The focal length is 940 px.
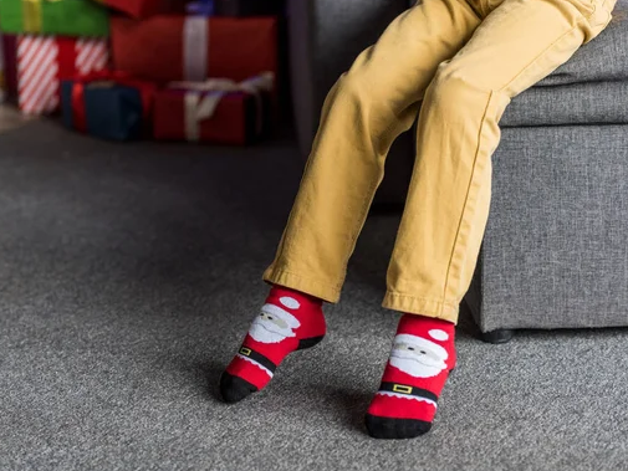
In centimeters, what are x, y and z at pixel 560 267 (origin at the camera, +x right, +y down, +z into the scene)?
(31, 4, 117)

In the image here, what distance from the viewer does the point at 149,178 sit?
2078 millimetres

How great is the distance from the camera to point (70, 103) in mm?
2511

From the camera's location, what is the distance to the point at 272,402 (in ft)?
3.45

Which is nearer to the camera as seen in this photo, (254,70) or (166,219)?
(166,219)

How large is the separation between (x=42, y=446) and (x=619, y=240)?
2.35 ft

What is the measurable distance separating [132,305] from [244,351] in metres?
0.34

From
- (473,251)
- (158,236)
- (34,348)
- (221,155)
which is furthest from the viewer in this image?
(221,155)

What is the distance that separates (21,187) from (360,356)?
109 cm

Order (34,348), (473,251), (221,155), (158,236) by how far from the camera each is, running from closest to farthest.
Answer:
(473,251) → (34,348) → (158,236) → (221,155)

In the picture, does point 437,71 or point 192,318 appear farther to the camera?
point 192,318

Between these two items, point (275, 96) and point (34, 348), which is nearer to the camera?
point (34, 348)

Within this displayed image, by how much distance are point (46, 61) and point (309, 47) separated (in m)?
1.26

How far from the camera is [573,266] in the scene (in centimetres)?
117

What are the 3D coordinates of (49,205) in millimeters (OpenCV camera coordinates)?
(-524, -59, 1867)

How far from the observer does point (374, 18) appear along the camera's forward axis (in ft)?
5.12

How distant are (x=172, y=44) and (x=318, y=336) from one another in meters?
1.64

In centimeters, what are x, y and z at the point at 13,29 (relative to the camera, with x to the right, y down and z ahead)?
(-85, -58, 266)

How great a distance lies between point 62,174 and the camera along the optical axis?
2.10 meters

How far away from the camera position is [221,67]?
2.59m

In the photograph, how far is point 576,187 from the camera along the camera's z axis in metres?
1.14

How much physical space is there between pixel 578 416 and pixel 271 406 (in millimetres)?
332

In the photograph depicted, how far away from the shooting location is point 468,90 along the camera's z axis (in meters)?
1.01
